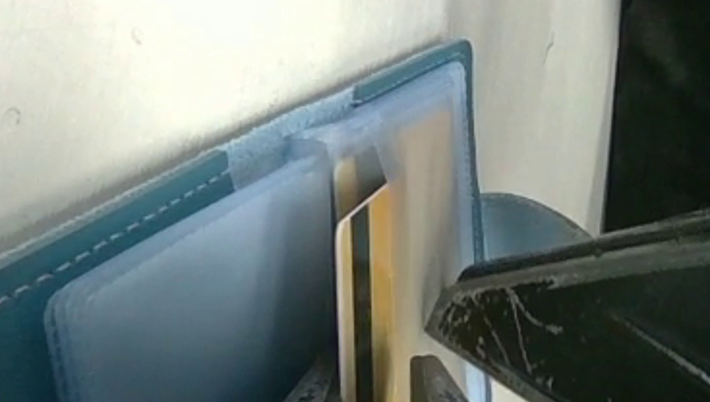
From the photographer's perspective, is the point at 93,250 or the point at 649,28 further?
the point at 649,28

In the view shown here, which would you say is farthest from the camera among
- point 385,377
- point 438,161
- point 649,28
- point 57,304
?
point 649,28

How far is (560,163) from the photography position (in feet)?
1.039

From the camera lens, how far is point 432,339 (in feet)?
0.590

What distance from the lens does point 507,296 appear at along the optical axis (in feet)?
0.541

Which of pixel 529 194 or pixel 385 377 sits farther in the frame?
pixel 529 194

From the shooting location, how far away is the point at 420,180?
0.176 metres

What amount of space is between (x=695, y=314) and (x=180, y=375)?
95mm

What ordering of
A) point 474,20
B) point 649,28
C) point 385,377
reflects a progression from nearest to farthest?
point 385,377, point 474,20, point 649,28

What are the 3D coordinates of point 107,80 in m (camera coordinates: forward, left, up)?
(0.106, 0.031, 0.015)

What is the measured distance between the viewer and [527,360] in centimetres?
16.5

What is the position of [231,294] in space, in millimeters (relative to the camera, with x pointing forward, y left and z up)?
(117, 17, -13)

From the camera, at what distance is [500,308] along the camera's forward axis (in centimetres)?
16.6

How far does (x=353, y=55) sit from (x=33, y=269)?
0.089 m

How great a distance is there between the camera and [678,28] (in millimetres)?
389

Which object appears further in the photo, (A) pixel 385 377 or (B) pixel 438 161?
(B) pixel 438 161

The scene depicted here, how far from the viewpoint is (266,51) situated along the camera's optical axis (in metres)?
0.137

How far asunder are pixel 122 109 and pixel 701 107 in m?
0.331

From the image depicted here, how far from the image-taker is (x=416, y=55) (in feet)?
0.621

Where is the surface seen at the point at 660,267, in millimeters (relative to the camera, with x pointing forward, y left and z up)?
(152, -57, -12)

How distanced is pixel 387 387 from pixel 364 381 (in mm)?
14
